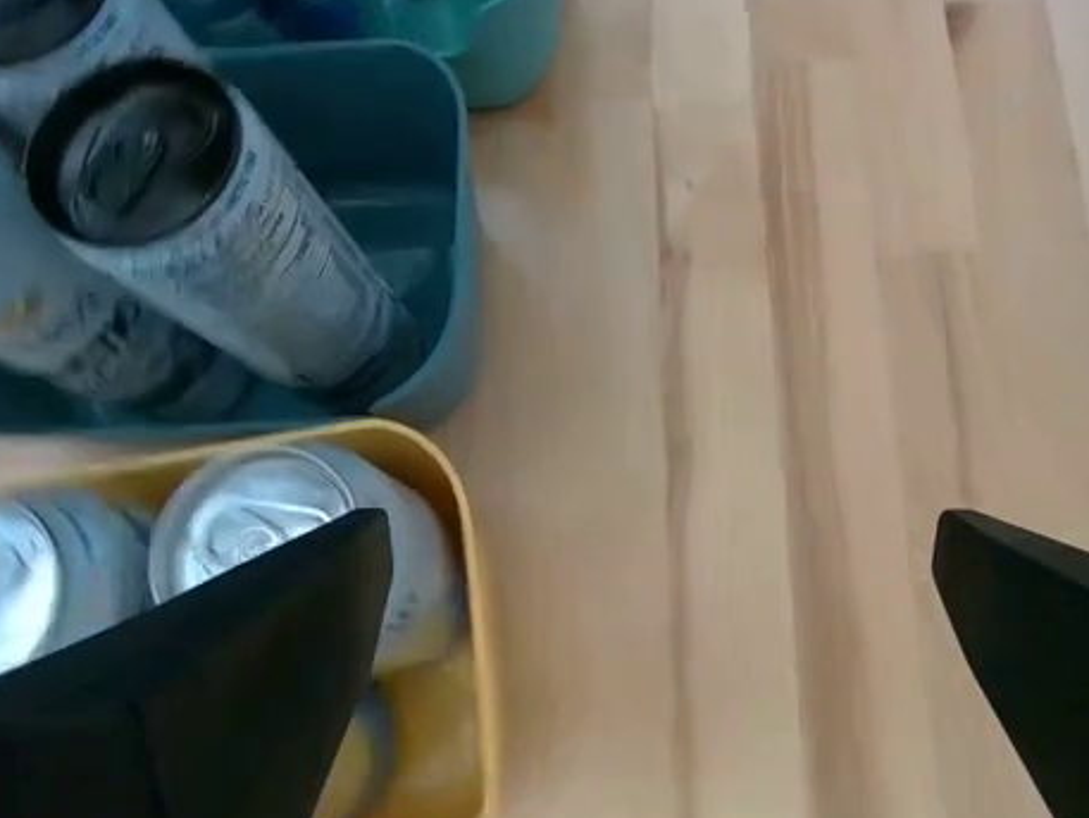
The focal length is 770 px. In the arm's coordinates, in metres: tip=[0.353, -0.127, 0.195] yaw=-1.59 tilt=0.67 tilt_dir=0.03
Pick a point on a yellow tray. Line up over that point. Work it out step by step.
Yellow tray: pixel (442, 697)
Going straight down, the gripper lands at: (657, 621)
Error right in the picture ≈ -0.083 m
Error up in the picture ≈ -0.028 m
Picture right, in the arm's axes = (cos(yaw), sin(yaw)) = (cos(-1.59), sin(-1.59)) = (-0.019, -1.000)
Picture up, in the arm's axes = (-sin(yaw), cos(yaw)) = (1.000, -0.019)
Move = error right × picture right + error up × picture up = -0.083 × (-0.019, -1.000) + (-0.028) × (1.000, -0.019) = (-0.026, 0.084) m
New position = tip + move = (0.353, -0.127) + (-0.026, 0.084) = (0.327, -0.043) m
Length of the move = √((-0.026)² + 0.084²) = 0.088 m
Lined up before moving (within 0.02 m)? 0.088 ≥ 0.02, so no
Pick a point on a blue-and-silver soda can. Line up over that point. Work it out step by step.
Blue-and-silver soda can: pixel (177, 199)
Going straight down, the gripper lands at: (657, 621)
Error right in the picture ≈ -0.117 m
Error up in the picture ≈ 0.091 m
Picture right, in the arm's axes = (cos(yaw), sin(yaw)) = (cos(-1.59), sin(-1.59)) = (-0.019, -1.000)
Picture up, in the arm's axes = (-sin(yaw), cos(yaw)) = (1.000, -0.019)
Move = error right × picture right + error up × picture up = -0.117 × (-0.019, -1.000) + 0.091 × (1.000, -0.019) = (0.093, 0.115) m
New position = tip + move = (0.353, -0.127) + (0.093, 0.115) = (0.446, -0.012) m
Length of the move = √(0.093² + 0.115²) = 0.148 m
Lined up before moving (within 0.02 m)? 0.148 ≥ 0.02, so no
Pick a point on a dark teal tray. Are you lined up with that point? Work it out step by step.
Dark teal tray: pixel (356, 101)
Going straight down, the gripper lands at: (657, 621)
Error right in the picture ≈ -0.118 m
Error up in the picture ≈ 0.198 m
Picture right, in the arm's axes = (cos(yaw), sin(yaw)) = (cos(-1.59), sin(-1.59)) = (-0.019, -1.000)
Picture up, in the arm's axes = (-sin(yaw), cos(yaw)) = (1.000, -0.019)
Move = error right × picture right + error up × picture up = -0.118 × (-0.019, -1.000) + 0.198 × (1.000, -0.019) = (0.200, 0.114) m
New position = tip + move = (0.353, -0.127) + (0.200, 0.114) = (0.553, -0.013) m
Length of the move = √(0.200² + 0.114²) = 0.230 m
Lined up (within 0.02 m)? 0.230 ≥ 0.02, so no
